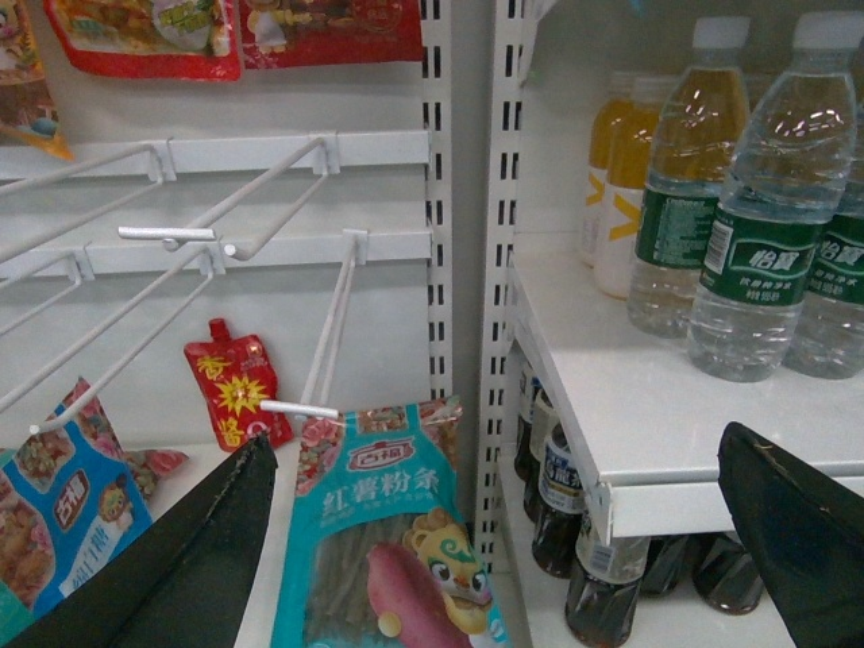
Question: Exercise: find the lateral displacement from the fingertips to the teal snack bag at <385, 573>.
(A) left: 5.7 cm
(B) right: 5.7 cm
Answer: A

Question: Left/right offset of the carried bottle at <787, 174> with respect to the end effector?
(A) left: 19.1 cm
(B) right: 19.1 cm
Answer: B

Question: Tell me the up/down offset of the teal snack bag at <385, 573> relative to the end effector's line of sight in the wrist image.
(A) up: 33.6 cm
(B) down: 33.6 cm
Answer: B

Question: What's the straight-line gap from fingertip to the green wrap label at <758, 259>?
(A) 30.8 cm
(B) 44.7 cm
Answer: A

Question: tcp to the teal snack bag at <385, 573> along the approach axis, how far
(A) 22.3 cm
(B) 47.1 cm
Answer: A

Question: How deep is the carried bottle at <787, 174> relative to the fingertips, in the gripper's pointing direction?
(A) 43.0 cm
(B) 24.1 cm
Answer: B

